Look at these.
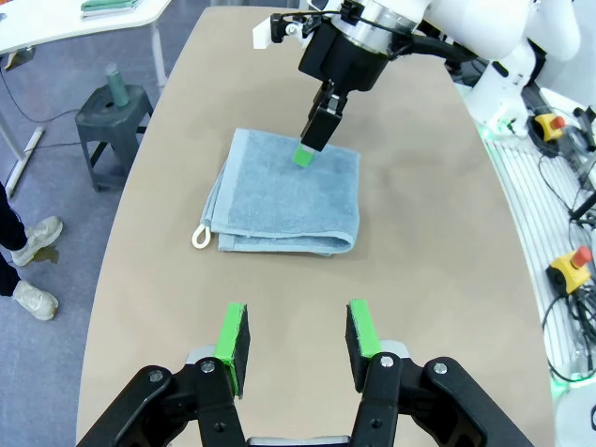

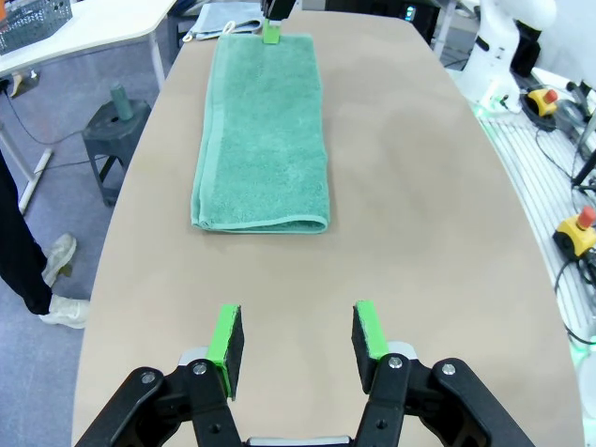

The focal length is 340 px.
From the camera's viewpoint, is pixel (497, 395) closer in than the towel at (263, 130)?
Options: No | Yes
Yes
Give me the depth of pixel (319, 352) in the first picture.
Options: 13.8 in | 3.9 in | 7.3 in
13.8 in
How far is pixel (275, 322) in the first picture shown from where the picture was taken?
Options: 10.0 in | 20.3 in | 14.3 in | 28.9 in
14.3 in
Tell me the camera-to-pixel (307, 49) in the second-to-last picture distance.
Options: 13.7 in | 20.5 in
13.7 in
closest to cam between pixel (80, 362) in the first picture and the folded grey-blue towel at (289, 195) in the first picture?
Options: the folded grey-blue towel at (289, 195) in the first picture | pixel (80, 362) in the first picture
the folded grey-blue towel at (289, 195) in the first picture
